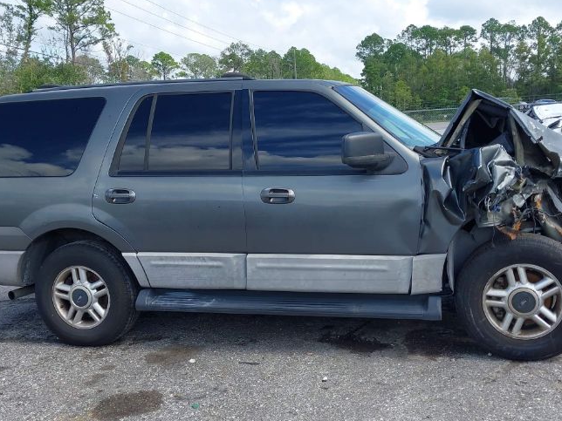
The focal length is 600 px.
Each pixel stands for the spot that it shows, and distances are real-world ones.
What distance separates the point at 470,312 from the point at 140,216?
244cm

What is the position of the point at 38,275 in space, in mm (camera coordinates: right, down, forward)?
(-1891, 512, 4671)

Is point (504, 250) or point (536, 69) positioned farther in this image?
point (536, 69)

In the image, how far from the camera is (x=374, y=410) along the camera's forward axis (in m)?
3.45

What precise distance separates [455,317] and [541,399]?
57.2 inches

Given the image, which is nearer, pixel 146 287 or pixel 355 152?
pixel 355 152

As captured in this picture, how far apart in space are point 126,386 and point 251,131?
196 centimetres

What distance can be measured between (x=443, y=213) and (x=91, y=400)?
101 inches

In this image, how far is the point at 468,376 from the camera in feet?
12.5

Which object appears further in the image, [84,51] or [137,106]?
[84,51]

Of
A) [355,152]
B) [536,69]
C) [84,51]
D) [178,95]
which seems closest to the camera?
[355,152]

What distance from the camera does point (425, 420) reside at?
3.32m

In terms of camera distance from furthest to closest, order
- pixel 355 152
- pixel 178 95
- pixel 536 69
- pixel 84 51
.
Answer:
pixel 536 69
pixel 84 51
pixel 178 95
pixel 355 152

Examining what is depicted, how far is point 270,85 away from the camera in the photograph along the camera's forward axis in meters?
4.41

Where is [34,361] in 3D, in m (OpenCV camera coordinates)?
(-1.85, 1.13, 4.47)

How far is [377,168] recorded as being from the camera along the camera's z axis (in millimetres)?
4003

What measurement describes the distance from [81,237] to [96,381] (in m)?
1.19

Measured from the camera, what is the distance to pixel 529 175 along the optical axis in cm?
410

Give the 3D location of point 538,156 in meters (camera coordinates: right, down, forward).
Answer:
(1.80, -0.38, 4.15)

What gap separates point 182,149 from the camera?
442 centimetres

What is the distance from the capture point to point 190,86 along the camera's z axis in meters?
4.54

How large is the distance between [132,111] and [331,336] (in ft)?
7.61

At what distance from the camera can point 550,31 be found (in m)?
77.1
